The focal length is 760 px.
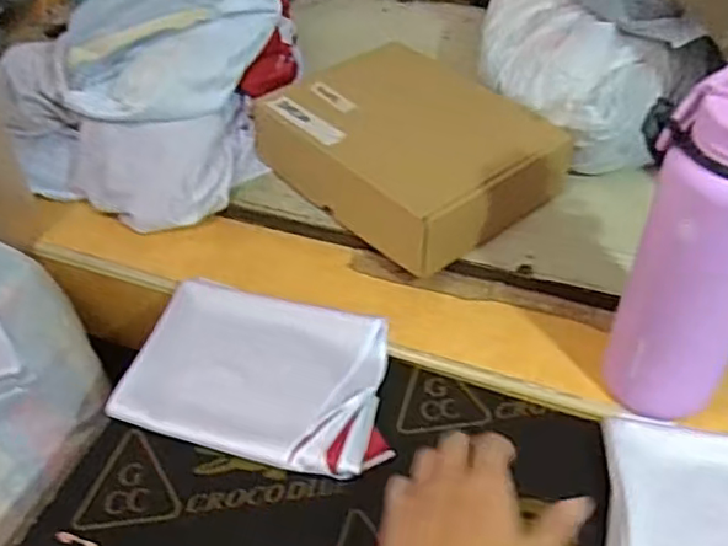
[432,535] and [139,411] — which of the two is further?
[139,411]

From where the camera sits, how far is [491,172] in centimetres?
69.7

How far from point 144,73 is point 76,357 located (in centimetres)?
30.3

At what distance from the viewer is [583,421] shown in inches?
24.91

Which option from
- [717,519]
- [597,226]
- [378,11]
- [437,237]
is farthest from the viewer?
[378,11]

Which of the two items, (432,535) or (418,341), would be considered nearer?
(432,535)

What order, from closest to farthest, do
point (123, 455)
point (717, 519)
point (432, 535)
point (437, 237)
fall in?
point (432, 535) < point (717, 519) < point (123, 455) < point (437, 237)

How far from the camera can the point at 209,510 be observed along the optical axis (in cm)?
58.0

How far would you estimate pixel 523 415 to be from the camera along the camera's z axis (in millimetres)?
642

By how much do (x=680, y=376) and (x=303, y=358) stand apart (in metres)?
0.307

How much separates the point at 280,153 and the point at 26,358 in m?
0.312

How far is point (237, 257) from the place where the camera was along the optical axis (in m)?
0.775

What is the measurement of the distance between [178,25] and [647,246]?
0.543 metres

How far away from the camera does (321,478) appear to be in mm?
595

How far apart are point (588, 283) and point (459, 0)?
592 mm

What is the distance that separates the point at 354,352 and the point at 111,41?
1.415 feet

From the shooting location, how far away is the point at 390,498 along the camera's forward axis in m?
0.514

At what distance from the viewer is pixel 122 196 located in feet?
2.551

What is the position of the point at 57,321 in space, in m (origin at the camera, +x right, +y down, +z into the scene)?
(-0.294, 0.047, 0.726)

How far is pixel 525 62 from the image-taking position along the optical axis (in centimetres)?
77.6

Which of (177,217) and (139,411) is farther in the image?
(177,217)

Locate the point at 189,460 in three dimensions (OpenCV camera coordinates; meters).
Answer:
(-0.140, 0.151, 0.609)

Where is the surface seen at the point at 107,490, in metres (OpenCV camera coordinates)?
(-0.198, 0.168, 0.587)
